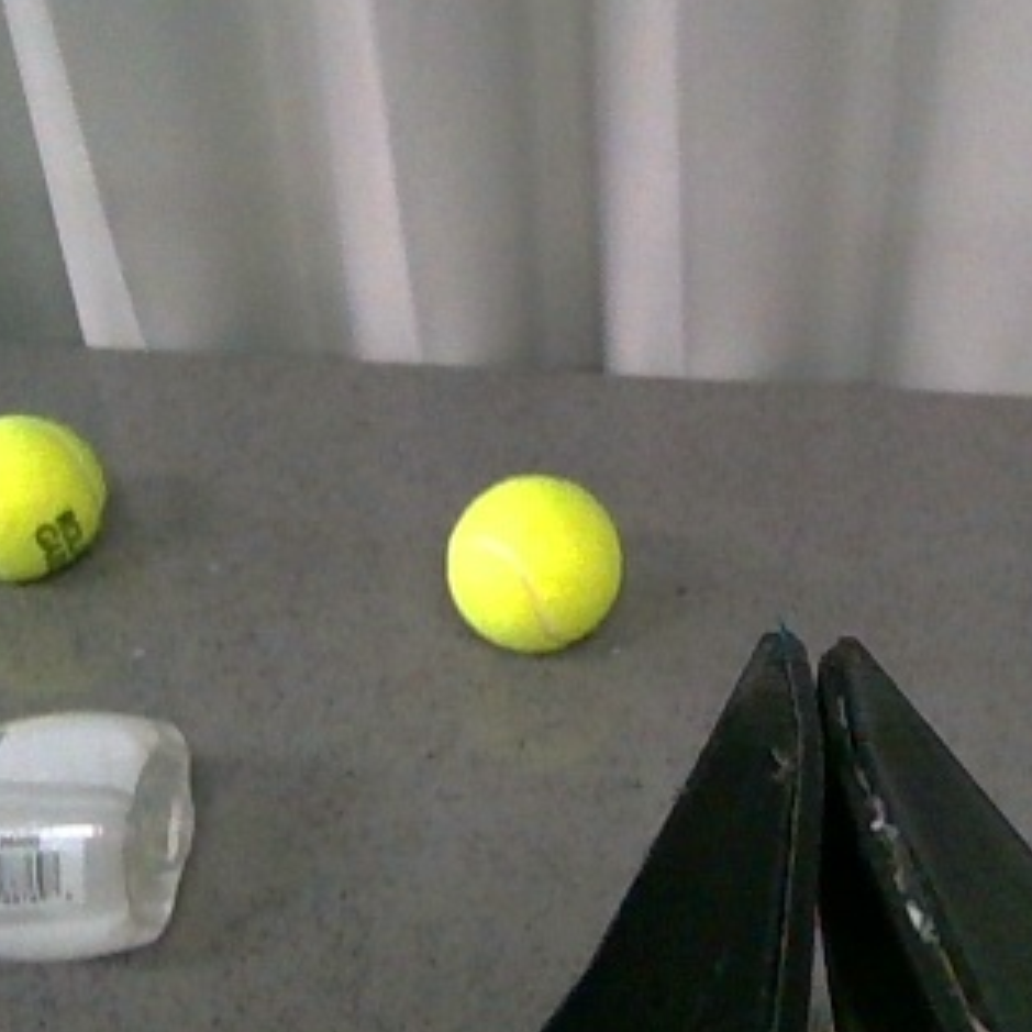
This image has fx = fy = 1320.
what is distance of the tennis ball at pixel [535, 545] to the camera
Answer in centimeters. Around 49.9 centimeters
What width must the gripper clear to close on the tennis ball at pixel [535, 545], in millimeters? Around 66 millimeters
